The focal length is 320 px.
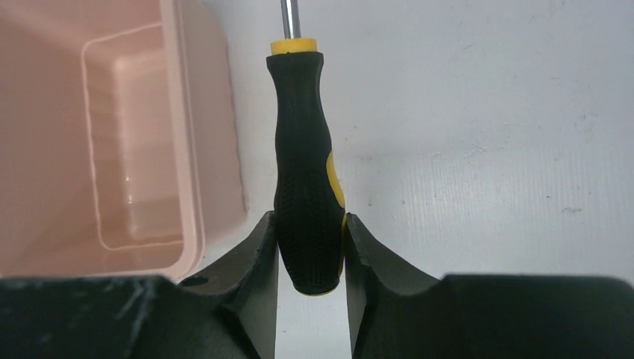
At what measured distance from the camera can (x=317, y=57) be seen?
0.120 m

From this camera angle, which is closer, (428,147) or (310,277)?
(310,277)

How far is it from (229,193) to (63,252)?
0.189m

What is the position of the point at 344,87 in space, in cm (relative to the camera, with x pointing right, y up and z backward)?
(3.1, 10.8, -36.9)

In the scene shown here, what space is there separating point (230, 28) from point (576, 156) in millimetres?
411

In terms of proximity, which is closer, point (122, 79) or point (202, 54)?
point (202, 54)

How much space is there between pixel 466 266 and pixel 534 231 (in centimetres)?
7.6

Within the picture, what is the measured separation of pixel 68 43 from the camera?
370 mm

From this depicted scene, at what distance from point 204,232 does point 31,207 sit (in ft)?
0.683

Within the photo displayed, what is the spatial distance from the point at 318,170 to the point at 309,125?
17 mm

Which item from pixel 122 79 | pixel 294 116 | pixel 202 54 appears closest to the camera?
pixel 294 116

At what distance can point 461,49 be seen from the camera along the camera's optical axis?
0.343m

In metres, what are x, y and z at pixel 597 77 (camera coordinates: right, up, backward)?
(0.277, 0.104, -0.316)

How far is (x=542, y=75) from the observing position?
12.85 inches

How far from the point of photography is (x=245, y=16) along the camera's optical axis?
39.6 cm

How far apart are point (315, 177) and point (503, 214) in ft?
0.940

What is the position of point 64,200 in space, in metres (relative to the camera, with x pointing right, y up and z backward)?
(-0.278, -0.020, -0.351)

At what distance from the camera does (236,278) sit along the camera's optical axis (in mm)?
77

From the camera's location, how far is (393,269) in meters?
0.082

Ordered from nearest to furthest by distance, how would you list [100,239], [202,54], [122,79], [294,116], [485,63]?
1. [294,116]
2. [202,54]
3. [485,63]
4. [100,239]
5. [122,79]

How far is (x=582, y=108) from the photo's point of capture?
12.54 inches

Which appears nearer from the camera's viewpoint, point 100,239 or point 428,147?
point 428,147

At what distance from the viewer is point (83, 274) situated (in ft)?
1.061
